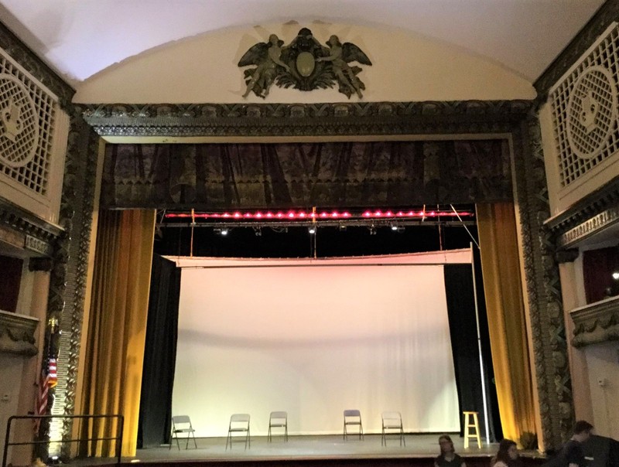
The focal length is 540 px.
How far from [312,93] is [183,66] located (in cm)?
151

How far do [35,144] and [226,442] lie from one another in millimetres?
5139

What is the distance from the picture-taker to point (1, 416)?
5.12m

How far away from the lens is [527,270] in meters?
5.84

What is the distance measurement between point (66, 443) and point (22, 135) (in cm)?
311

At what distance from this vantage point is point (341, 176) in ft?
20.6

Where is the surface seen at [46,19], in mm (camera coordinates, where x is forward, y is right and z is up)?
(5242, -2541, 2070)

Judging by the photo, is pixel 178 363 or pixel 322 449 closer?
pixel 322 449

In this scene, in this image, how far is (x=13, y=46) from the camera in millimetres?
5227

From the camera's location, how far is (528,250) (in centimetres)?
588

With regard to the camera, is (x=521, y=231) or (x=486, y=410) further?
(x=486, y=410)

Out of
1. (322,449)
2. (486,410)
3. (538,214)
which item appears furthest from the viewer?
(486,410)

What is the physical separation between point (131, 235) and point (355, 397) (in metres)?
4.61

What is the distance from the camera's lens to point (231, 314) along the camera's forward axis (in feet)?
30.6

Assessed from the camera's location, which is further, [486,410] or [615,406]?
[486,410]

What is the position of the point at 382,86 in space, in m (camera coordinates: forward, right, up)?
(6.11, 0.82, 1.65)

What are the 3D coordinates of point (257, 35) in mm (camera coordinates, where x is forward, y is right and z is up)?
(6223, -600, 2279)

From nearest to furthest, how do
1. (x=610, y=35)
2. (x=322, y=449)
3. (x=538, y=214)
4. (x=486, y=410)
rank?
1. (x=610, y=35)
2. (x=538, y=214)
3. (x=322, y=449)
4. (x=486, y=410)

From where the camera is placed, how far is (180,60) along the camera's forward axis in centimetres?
621

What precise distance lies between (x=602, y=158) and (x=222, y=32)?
13.8 ft

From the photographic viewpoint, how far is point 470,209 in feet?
30.0

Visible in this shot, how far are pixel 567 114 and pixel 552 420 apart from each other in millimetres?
3081

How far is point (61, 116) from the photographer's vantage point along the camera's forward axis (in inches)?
237
